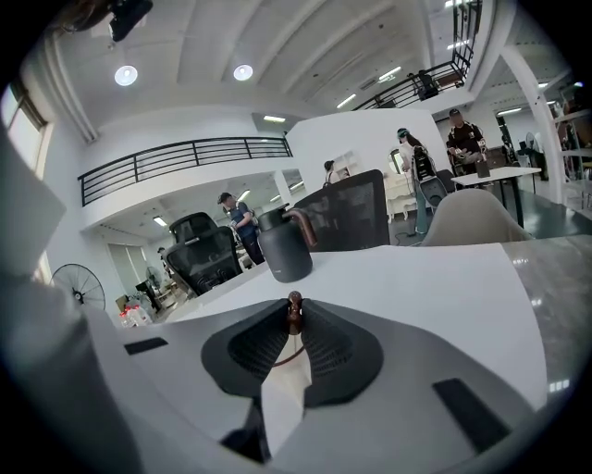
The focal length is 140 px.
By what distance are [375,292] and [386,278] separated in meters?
0.05

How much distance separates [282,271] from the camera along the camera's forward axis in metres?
0.38

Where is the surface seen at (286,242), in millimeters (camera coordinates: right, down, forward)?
(-29, 23, 373)

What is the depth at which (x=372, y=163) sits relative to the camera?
2.81 metres

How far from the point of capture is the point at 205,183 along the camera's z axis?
286.4cm

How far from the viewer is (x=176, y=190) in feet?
7.95

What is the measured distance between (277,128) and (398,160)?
5.09 m

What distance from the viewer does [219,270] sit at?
90.9 centimetres

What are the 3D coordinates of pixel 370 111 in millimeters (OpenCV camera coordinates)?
(1657, -2755, 2340)

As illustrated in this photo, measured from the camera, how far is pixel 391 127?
221.0cm

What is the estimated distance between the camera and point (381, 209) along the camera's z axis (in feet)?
1.27

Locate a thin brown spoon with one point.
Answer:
[294, 303]

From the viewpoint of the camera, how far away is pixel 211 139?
299.1 cm

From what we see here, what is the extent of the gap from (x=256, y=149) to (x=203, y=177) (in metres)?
1.92

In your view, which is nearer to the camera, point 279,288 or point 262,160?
point 279,288

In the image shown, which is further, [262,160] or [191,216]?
[262,160]

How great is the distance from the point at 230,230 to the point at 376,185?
871 millimetres

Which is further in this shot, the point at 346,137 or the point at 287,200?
the point at 287,200
